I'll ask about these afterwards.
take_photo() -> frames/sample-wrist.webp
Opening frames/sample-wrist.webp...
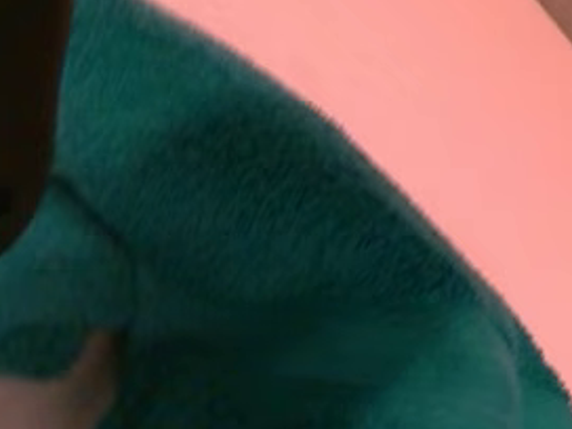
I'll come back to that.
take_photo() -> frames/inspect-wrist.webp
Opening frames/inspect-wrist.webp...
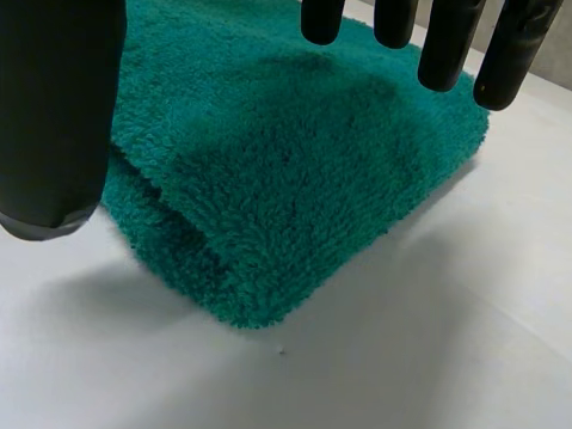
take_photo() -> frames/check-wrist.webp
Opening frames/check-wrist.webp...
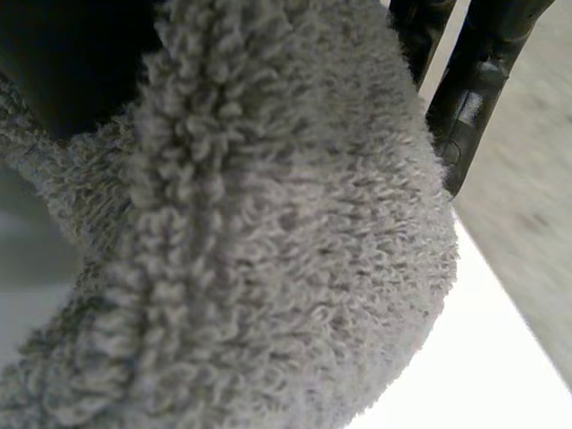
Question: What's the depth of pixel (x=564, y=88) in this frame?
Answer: 545 mm.

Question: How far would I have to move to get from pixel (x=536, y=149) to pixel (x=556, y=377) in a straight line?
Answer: 255 mm.

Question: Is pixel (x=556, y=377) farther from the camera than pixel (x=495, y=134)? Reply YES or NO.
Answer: NO.

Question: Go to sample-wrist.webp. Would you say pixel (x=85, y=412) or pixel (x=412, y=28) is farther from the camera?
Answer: Pixel (x=412, y=28).

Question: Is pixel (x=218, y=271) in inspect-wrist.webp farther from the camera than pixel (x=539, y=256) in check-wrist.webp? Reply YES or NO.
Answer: NO.

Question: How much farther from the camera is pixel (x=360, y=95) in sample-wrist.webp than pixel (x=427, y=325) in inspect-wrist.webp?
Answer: 281 mm.

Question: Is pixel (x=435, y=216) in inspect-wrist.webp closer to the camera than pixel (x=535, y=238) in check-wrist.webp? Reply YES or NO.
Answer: YES.

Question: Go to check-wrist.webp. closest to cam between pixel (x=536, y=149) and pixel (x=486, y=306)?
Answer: Pixel (x=486, y=306).

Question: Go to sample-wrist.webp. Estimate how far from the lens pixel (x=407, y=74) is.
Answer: 472 mm.

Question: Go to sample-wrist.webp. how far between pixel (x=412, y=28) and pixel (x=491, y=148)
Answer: 92 mm.

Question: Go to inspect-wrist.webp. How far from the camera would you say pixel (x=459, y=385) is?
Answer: 133 mm.

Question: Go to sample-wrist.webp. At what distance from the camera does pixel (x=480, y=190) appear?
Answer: 445 mm.

